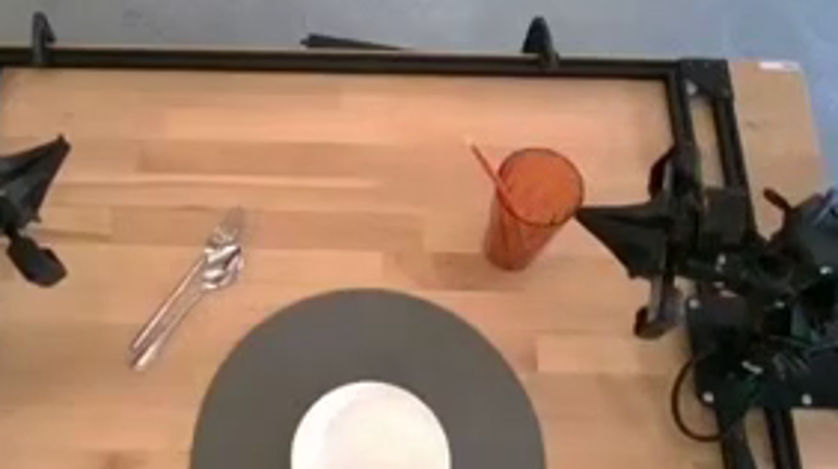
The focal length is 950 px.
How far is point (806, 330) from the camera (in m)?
0.909
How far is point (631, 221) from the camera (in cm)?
86.5
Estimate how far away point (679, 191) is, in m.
0.882
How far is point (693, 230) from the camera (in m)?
0.841
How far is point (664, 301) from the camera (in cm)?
80.7
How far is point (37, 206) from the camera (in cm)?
89.1
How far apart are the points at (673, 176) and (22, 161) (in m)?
0.605
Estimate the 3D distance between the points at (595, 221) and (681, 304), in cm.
10.4
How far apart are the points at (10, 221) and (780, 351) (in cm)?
73.8
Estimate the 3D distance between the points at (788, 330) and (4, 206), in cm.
74.5
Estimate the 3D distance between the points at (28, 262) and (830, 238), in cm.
67.2
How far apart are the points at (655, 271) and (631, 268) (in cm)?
3.3
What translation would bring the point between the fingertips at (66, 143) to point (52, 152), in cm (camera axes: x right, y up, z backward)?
-1.3, -0.9, 0.4
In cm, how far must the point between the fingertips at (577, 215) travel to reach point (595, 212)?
1.6
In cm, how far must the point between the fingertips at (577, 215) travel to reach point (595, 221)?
1.7
